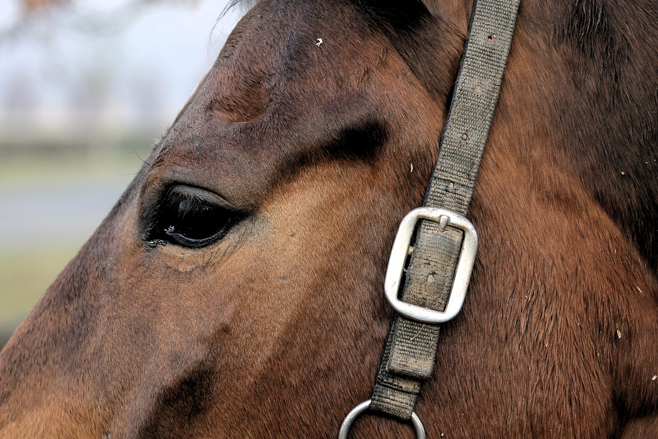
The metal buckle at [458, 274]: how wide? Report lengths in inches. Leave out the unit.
1.5
